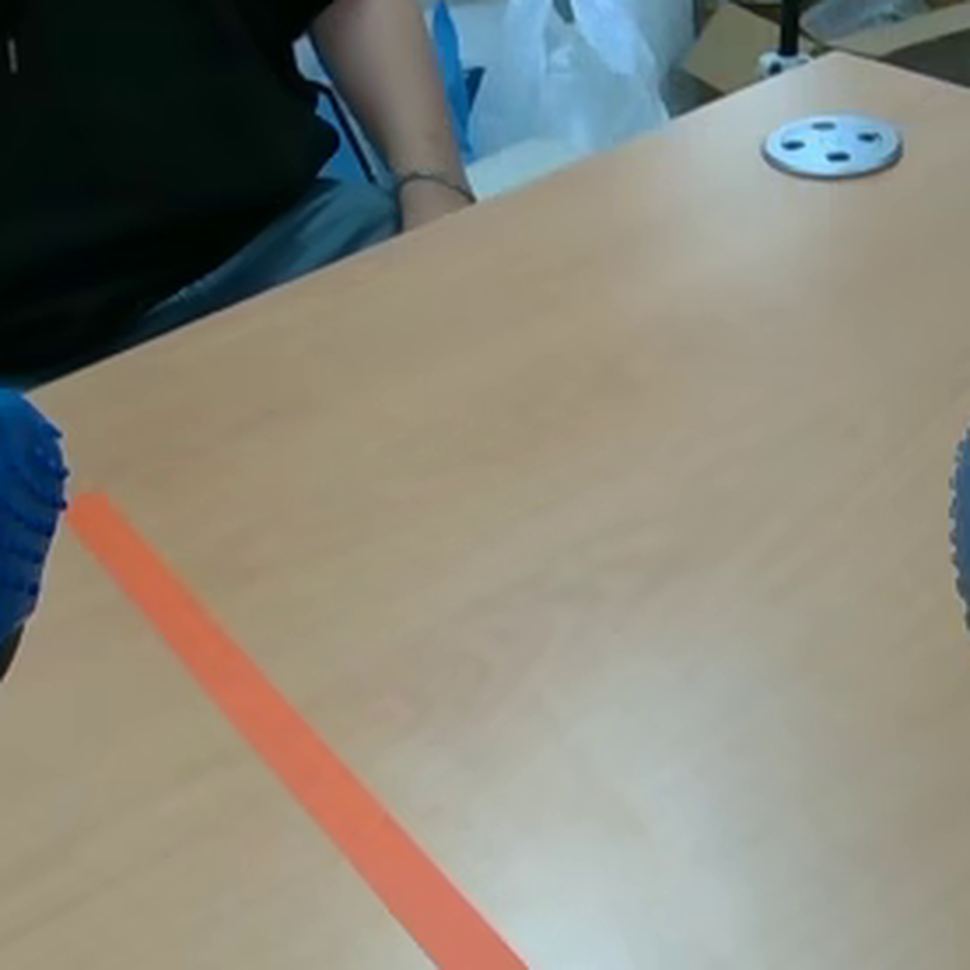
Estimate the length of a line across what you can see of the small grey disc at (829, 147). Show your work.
Real size: about 7.6 cm
Edge pixels: (765, 147), (901, 147)
Size in the image = 901 - 765 = 136 px
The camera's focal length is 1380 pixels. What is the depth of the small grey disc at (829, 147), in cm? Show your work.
Depth = focal length * real size / size in the image = 1380 * 7.6 / 136 = 77.1 cm
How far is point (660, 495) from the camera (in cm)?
55.0
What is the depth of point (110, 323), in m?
0.94
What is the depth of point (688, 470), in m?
0.56
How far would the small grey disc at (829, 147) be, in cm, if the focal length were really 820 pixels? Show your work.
Depth = focal length * real size / size in the image = 820 * 7.6 / 136 = 45.8 cm
